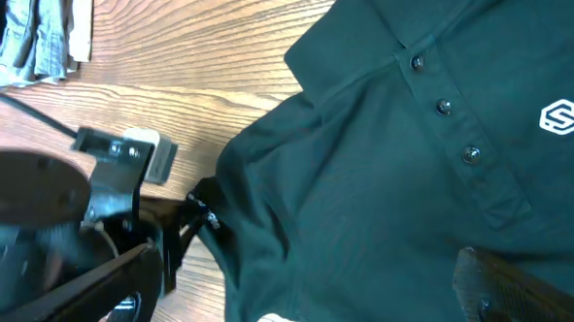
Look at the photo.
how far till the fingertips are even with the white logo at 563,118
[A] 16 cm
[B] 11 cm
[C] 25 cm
B
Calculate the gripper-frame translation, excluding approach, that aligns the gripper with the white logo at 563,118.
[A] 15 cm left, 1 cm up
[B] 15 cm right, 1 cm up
B
